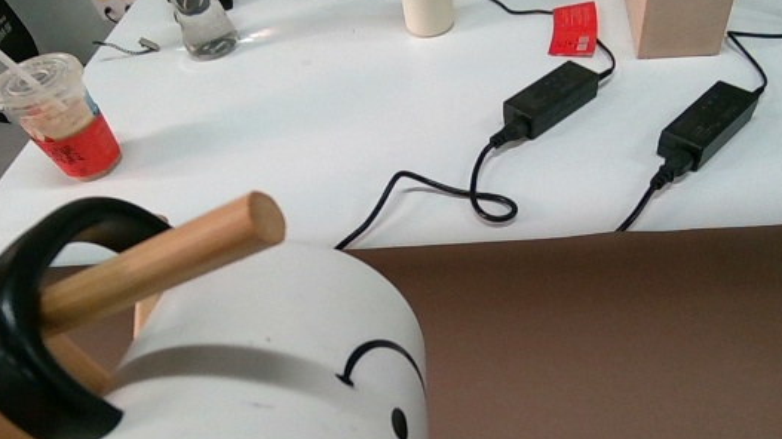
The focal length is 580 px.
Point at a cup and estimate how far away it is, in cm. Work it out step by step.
Position in the image: (54, 109)
Edge pixels: (36, 142), (85, 89)
Apparent span = √((85 − 36)² + (142 − 89)²) = 72 px
True span ≈ 8.1 cm
Depth = focal length × true span / apparent span = 580 × 8.1 / 72 = 65.2 cm
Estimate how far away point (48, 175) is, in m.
0.69
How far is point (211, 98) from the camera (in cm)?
74.7
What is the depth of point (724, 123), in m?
0.56
